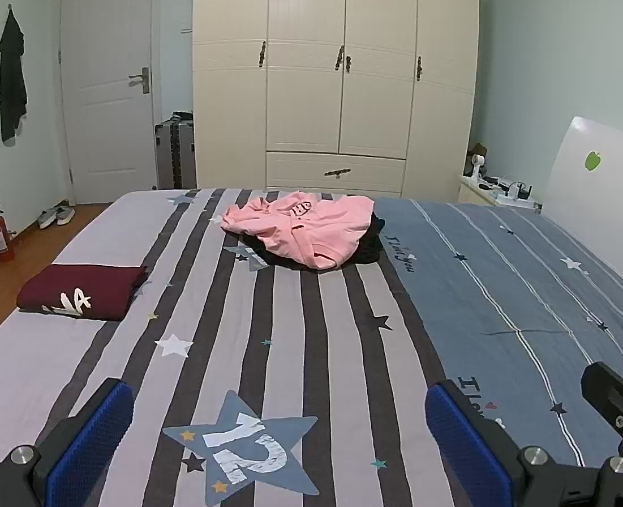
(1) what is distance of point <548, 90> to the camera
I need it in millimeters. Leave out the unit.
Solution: 1478
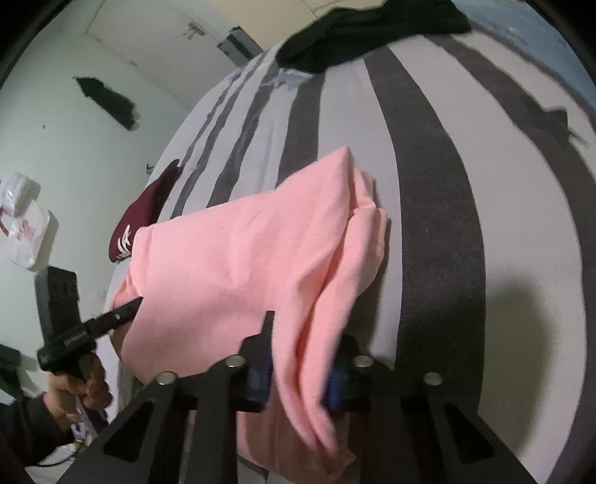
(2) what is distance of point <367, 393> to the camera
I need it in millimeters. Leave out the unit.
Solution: 60
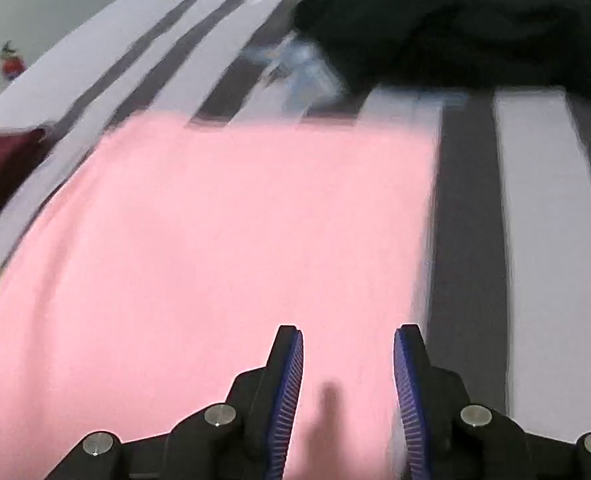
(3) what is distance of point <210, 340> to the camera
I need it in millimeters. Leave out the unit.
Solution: 182
